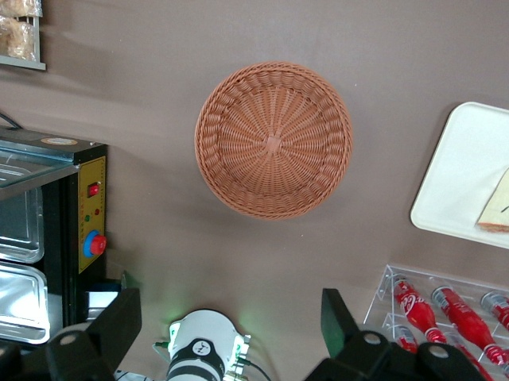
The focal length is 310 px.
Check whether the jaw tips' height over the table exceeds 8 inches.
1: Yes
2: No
1
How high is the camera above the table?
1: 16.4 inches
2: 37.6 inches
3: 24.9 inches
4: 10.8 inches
3
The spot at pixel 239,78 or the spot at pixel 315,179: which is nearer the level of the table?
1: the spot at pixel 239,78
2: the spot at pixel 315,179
2
